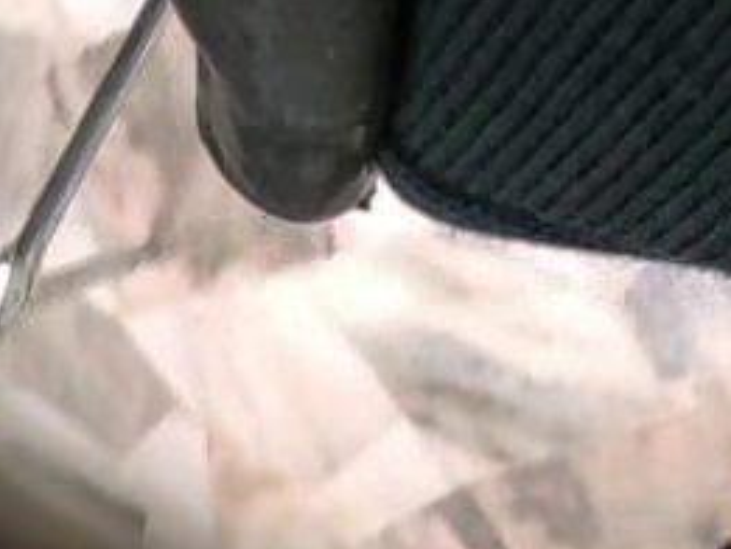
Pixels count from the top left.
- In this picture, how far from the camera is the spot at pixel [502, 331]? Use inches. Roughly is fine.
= 44
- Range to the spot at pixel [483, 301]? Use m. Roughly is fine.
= 1.09
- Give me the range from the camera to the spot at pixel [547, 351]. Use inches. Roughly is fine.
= 43
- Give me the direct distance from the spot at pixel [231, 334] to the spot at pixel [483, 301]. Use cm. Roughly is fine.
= 32
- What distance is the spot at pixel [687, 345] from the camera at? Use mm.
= 1035
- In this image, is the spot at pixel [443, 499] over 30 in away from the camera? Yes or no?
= yes
